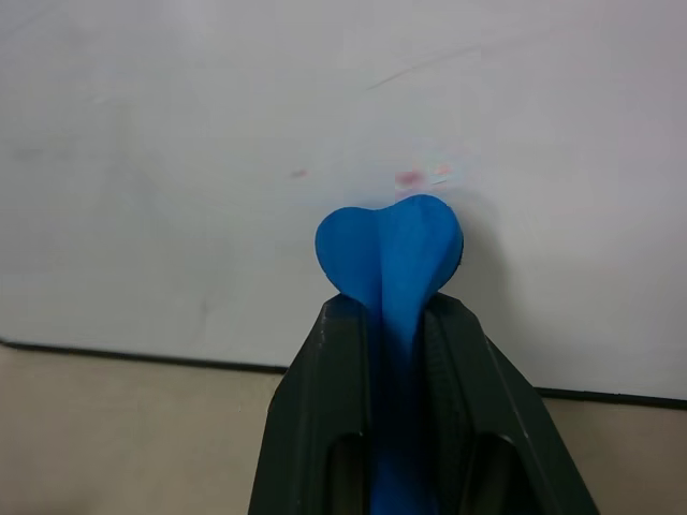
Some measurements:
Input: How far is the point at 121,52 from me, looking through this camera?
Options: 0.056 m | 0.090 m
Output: 0.090 m
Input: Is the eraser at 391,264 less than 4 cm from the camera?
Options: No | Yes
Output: No
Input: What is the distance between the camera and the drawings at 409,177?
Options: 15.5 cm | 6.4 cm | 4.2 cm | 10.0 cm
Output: 10.0 cm
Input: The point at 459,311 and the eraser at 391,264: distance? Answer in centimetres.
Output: 1.7 cm
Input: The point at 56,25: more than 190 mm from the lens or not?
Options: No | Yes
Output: No
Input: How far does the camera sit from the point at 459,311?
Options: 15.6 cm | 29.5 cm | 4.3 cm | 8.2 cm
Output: 8.2 cm
